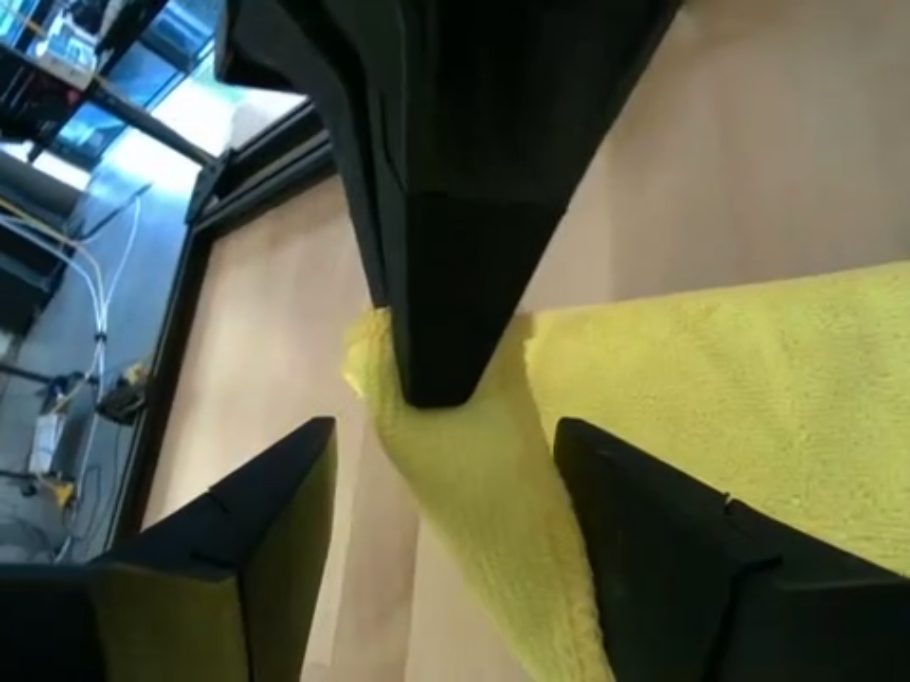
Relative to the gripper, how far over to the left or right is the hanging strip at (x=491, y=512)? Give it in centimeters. 0.7 cm right.
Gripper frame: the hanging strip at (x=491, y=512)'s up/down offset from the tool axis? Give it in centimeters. 0.7 cm down.
